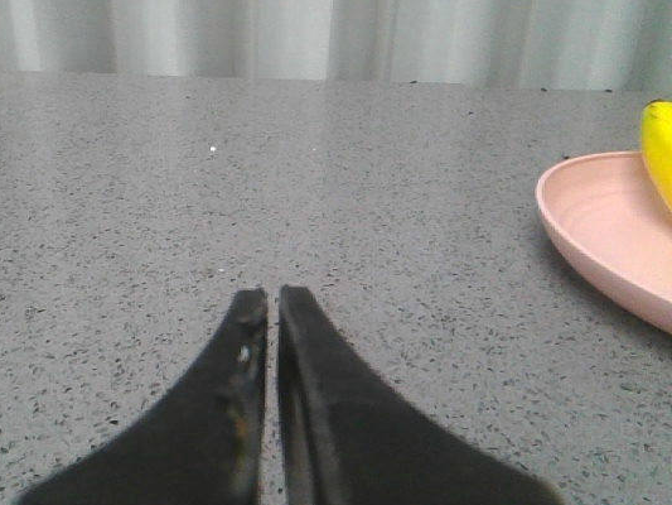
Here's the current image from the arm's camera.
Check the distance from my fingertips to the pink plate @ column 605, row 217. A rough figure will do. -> roughly 29 cm
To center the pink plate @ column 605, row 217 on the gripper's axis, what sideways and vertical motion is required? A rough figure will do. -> right by 19 cm, down by 7 cm
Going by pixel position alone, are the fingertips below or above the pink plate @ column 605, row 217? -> below
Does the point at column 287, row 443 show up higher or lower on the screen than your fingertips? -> lower
